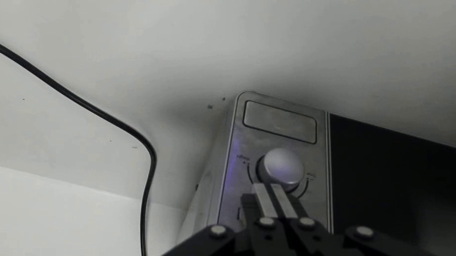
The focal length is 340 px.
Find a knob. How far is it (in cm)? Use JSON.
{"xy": [283, 166], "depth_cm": 23.1}
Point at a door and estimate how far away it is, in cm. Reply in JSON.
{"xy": [383, 179], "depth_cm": 25.5}
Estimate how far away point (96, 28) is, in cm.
26.8
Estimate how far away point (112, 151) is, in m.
0.425
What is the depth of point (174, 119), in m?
0.348
